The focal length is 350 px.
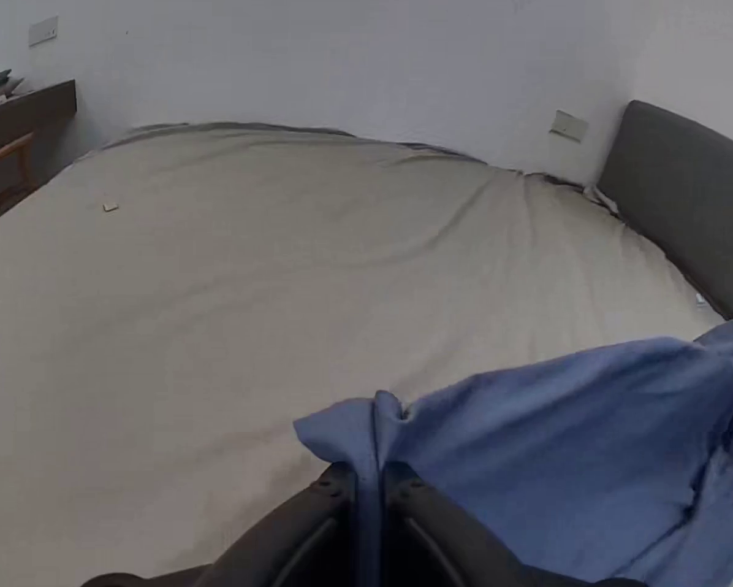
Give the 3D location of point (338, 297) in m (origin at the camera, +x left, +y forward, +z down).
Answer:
(0.036, 0.449, 0.005)

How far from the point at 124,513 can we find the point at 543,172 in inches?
65.44

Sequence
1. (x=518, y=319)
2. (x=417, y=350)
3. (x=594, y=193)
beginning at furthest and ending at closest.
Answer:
1. (x=594, y=193)
2. (x=518, y=319)
3. (x=417, y=350)

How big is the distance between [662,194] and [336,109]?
1255 millimetres

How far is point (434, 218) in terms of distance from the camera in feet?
2.337

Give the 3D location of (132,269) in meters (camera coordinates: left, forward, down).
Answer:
(0.335, 0.427, -0.039)

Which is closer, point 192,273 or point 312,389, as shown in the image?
point 312,389

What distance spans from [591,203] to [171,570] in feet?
5.178

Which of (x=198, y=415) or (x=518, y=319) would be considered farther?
(x=518, y=319)

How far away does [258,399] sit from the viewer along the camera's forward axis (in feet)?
1.018

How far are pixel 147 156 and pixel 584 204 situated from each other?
4.921 feet

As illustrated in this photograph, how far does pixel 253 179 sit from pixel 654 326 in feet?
3.009

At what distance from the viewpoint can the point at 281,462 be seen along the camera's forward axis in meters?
0.264

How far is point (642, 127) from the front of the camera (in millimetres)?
1026

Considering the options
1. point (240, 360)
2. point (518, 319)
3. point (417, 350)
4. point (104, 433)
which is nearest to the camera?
point (104, 433)

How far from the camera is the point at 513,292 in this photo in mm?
537

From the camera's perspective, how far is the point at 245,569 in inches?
2.03

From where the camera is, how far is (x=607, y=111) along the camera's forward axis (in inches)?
45.27

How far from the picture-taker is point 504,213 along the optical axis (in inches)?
32.42

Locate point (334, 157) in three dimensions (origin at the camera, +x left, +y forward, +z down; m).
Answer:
(0.090, 0.934, -0.382)

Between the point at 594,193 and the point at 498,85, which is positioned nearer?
the point at 498,85

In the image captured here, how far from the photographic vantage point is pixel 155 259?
17.89 inches

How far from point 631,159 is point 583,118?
26.6 centimetres
